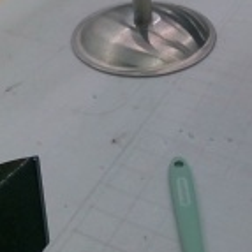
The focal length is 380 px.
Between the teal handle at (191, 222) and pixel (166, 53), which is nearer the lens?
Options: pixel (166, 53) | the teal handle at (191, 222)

the teal handle at (191, 222)

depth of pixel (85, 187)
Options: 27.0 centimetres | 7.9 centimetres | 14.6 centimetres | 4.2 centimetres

27.0 centimetres

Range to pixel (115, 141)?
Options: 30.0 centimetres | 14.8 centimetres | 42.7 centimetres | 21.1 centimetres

30.0 centimetres

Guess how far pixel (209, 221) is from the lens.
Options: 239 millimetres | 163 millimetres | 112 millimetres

239 millimetres

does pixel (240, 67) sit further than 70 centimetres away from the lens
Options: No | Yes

No

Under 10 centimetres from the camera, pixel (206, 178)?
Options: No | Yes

No

